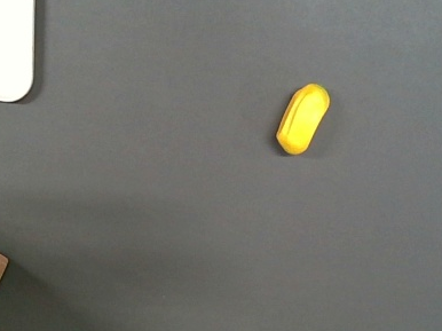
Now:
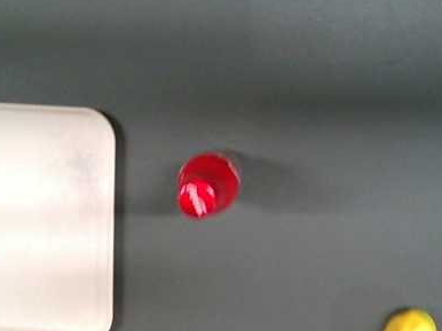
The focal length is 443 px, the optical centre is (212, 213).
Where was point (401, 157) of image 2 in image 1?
out of view
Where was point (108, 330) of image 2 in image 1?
[27, 91]
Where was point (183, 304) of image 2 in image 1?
[100, 70]
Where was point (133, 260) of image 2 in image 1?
[54, 21]
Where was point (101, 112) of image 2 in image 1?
out of view
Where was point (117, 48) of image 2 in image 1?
out of view
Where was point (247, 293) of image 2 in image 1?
[160, 63]
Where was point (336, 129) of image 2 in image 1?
out of view
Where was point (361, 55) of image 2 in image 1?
out of view
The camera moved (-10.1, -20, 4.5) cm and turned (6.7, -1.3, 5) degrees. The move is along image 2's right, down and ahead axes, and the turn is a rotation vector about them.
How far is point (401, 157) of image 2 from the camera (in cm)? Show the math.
In image 1: out of view, so can't triangulate
Depth by eye ~ 45.7 cm
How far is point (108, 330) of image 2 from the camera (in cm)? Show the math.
In image 1: (27, 91)
Lens distortion: small
With the camera's turn undone = (27, 91) rotated by (-6.7, 1.3, -5) degrees = (35, 161)
Disparity in y = 161 - 330 = -169 px
Pixels from centre = 161 - 213 = -52 px
Depth = (focal length * move down - pixels from centre * move ahead) / disparity = (443 * (-20) - (-52) * 4.5) / (-169) = (-8860 - (-234)) / (-169) = -8626 / (-169) = 51.0 cm
